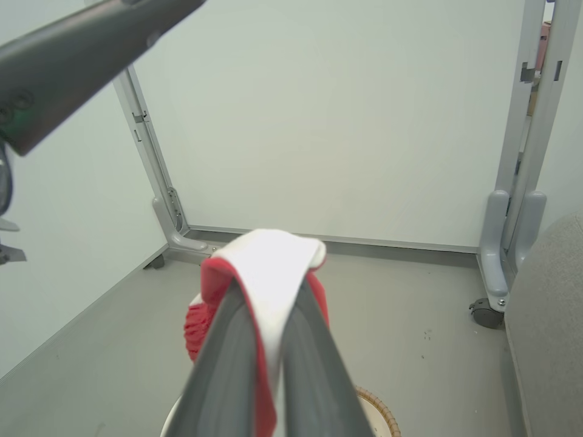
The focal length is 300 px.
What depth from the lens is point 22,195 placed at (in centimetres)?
58.1

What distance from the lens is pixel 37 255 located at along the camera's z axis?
622 mm

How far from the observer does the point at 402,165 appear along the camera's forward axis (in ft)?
2.471

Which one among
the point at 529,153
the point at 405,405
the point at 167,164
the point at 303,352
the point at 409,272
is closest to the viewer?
the point at 303,352

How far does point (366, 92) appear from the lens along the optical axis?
2.295 ft

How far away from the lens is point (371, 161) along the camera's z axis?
77.2 centimetres

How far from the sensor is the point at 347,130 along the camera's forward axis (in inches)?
29.66

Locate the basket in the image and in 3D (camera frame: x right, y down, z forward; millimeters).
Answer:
(378, 409), at (116, 257, 409)

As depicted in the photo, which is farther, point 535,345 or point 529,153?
point 529,153

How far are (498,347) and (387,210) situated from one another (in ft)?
1.226

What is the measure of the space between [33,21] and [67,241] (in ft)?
1.667

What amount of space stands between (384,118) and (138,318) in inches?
33.28

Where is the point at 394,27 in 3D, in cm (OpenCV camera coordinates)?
(20.9, -39.0, 62.4)

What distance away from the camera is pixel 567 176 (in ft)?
2.155

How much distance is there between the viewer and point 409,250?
93.0 centimetres

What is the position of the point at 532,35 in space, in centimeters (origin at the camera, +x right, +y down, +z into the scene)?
(44.0, -33.5, 57.0)

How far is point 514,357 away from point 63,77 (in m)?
0.628

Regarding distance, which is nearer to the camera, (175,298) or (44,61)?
(44,61)
